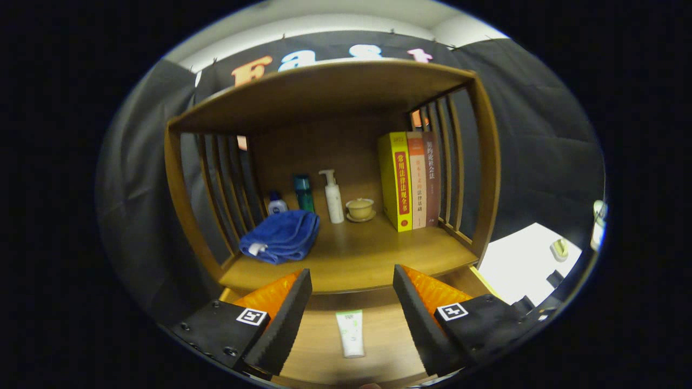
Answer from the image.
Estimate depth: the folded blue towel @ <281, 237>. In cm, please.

38.4

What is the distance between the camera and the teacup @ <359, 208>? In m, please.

0.536

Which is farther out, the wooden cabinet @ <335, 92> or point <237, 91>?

wooden cabinet @ <335, 92>

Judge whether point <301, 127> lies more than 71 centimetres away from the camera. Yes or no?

No

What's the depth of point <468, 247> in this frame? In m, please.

0.303

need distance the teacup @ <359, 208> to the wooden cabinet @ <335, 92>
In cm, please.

37.4

